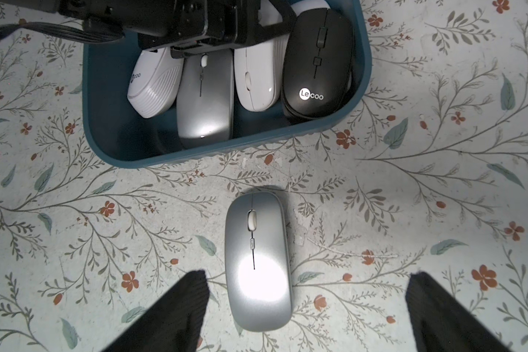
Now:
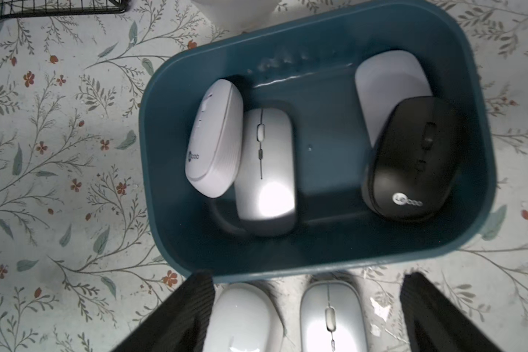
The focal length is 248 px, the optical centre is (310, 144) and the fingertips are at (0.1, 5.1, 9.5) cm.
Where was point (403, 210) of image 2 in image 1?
[310, 107]
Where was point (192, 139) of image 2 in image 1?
[136, 65]
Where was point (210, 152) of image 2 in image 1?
[151, 69]
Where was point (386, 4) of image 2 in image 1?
out of view
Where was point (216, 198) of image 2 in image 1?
[156, 123]
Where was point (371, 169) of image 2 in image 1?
[281, 72]
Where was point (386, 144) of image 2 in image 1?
[290, 48]
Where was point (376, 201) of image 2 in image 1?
[288, 101]
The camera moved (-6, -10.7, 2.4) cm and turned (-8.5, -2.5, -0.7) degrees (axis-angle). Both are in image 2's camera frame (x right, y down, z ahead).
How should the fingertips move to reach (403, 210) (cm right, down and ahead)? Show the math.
Match in image 1: (310, 107)
Lens distortion: small
Corrected for the turn = (310, 107) rotated by (8.5, 2.5, 0.7) degrees = (322, 68)
Shift in y = 68 - 210 = -142 px
Pixels from centre = 68 - 144 = -76 px
Depth = (focal length · move down - pixels from centre · move ahead) / shift = (248 · (-10.7) - (-76) · 2.4) / (-142) = (-2653.6 - (-182.4)) / (-142) = -2471.2 / (-142) = 17.4 cm
Right of the camera ≈ 6.6 cm
Down from the camera ≈ 4.4 cm
From the fingertips = (right, down, depth) - fingertips = (6.6, 4.4, 17.4) - (0.1, 5.1, 9.5) = (6.5, -0.7, 7.9) cm
Is that point where the fingertips would close? no
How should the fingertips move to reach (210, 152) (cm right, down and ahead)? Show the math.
Match in image 1: (151, 69)
Lens distortion: small
Corrected for the turn = (151, 69) rotated by (8.5, 2.5, 0.7) degrees = (158, 27)
Shift in y = 27 - 152 = -125 px
Pixels from centre = 27 - 144 = -117 px
Depth = (focal length · move down - pixels from centre · move ahead) / shift = (248 · (-10.7) - (-117) · 2.4) / (-125) = (-2653.6 - (-280.8)) / (-125) = -2372.8 / (-125) = 19.0 cm
Right of the camera = (x - centre x) · depth / focal length = (210 - 310) · 19.0 / 248 = -7.7 cm
Down from the camera = (y - centre y) · depth / focal length = (152 - 144) · 19.0 / 248 = 0.6 cm
From the fingertips = (right, down, depth) - fingertips = (-7.7, 0.6, 19.0) - (0.1, 5.1, 9.5) = (-7.8, -4.5, 9.5) cm
Is that point where the fingertips would close? no
